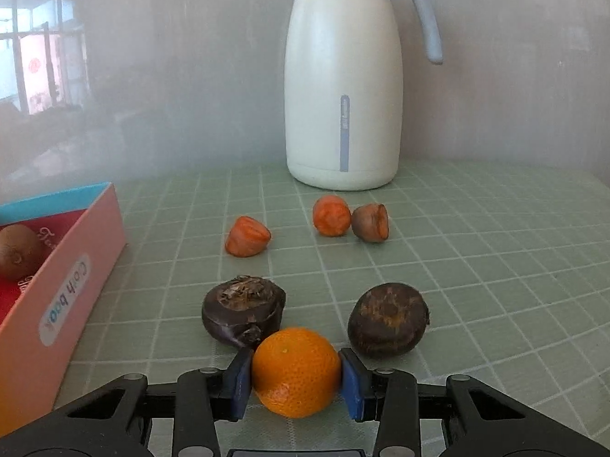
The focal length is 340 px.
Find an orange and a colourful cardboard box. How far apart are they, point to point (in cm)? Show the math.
Orange: pixel (295, 365), depth ≈ 12.1 cm
Colourful cardboard box: pixel (20, 332), depth ≈ 11.8 cm
Offset in the image plane ≈ 12.7 cm
Depth offset = 12.1 − 11.8 = 0.3 cm
Total distance = √(offset in the image plane² + depth offset²) = √(12.7² + 0.3²) = 12.7 cm
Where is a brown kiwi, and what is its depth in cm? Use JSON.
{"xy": [17, 247], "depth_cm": 21.6}
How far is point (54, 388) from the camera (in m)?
0.14
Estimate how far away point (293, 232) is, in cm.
28.0
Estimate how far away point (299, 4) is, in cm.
25.9
